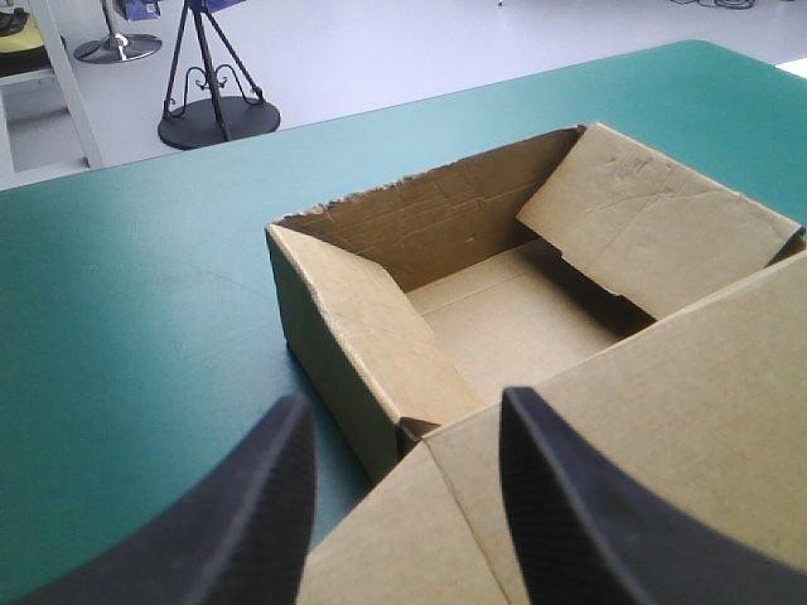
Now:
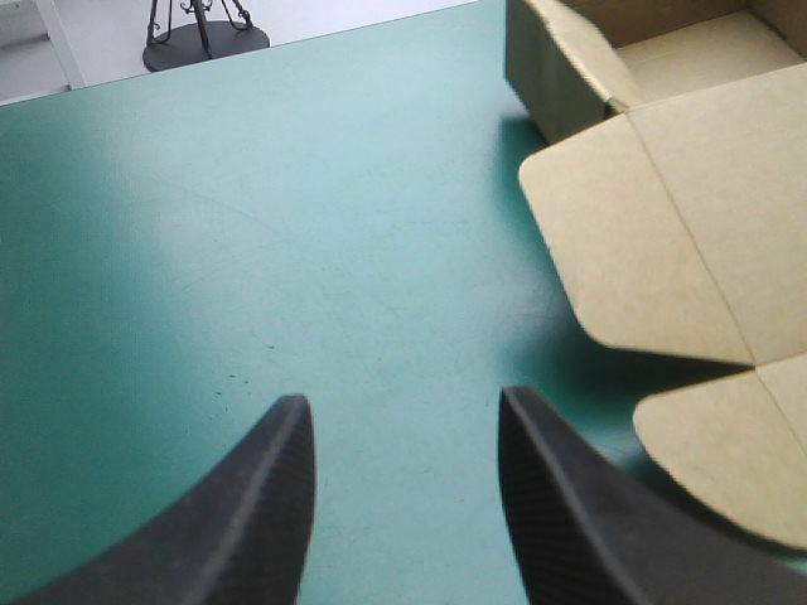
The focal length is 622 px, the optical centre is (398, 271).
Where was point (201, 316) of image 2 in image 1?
[211, 395]
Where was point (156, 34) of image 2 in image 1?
[172, 109]
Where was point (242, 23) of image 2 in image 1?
[255, 98]
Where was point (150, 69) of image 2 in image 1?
[165, 143]
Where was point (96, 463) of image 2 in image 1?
[103, 547]
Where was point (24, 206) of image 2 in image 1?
[43, 283]
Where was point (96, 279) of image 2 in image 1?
[109, 357]
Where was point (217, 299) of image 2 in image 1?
[227, 377]
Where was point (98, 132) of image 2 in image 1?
[117, 212]
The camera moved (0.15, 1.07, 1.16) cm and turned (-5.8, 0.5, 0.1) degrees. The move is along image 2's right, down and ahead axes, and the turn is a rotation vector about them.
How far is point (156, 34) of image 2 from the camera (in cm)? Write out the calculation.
In image 1: (172, 109)
Lens distortion: small
Without the rotation = (172, 109) rotated by (5.8, -0.5, -0.1) degrees = (158, 39)
Disparity in y = 39 − 34 = 5 px, too small to triangulate
Depth ≈ 221.5 cm
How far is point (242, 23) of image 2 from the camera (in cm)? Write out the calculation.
In image 1: (255, 98)
Lens distortion: small
Without the rotation = (255, 98) rotated by (5.8, -0.5, -0.1) degrees = (244, 28)
Disparity in y = 28 − 23 = 5 px, too small to triangulate
Depth ≈ 228.7 cm
